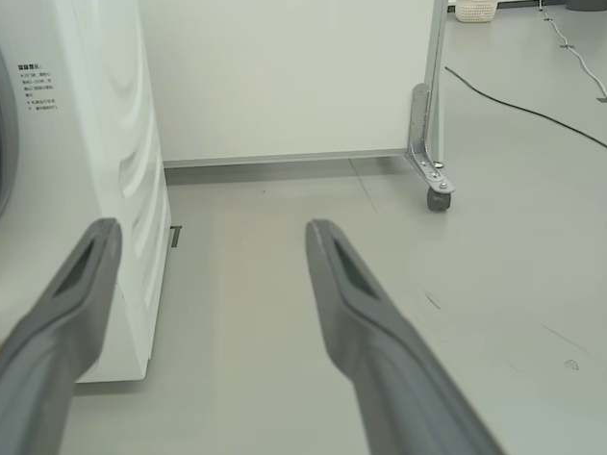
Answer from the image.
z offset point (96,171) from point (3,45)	3 inches.
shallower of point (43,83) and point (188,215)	Point (43,83).
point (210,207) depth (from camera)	42 inches.
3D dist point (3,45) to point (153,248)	15 inches.
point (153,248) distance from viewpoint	27 inches.
